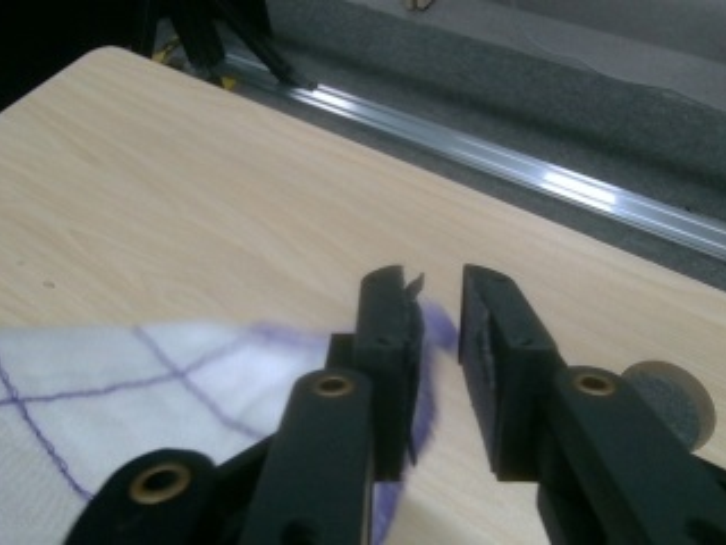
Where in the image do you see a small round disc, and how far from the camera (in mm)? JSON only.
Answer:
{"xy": [677, 400], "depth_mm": 251}

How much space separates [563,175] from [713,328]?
2.998 ft

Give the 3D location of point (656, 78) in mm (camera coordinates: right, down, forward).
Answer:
(780, -515, 1263)

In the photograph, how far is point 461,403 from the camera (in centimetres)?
26.2

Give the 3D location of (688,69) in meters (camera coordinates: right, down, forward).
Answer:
(0.871, -0.544, 1.268)

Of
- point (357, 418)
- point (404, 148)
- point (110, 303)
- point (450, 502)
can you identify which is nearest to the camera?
point (357, 418)

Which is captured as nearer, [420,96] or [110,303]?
[110,303]

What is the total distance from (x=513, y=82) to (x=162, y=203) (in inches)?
46.70

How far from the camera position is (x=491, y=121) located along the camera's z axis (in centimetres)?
124.4

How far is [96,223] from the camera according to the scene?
357 mm

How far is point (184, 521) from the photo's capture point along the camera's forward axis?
4.7 cm

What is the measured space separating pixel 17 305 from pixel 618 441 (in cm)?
37.1

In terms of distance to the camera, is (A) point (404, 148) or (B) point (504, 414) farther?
(A) point (404, 148)

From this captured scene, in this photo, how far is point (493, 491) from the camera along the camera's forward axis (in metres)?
0.238

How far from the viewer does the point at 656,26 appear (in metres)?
1.373

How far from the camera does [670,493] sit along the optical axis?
0.047 m

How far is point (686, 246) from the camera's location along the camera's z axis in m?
0.995

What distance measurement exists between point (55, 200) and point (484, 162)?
95.2 cm
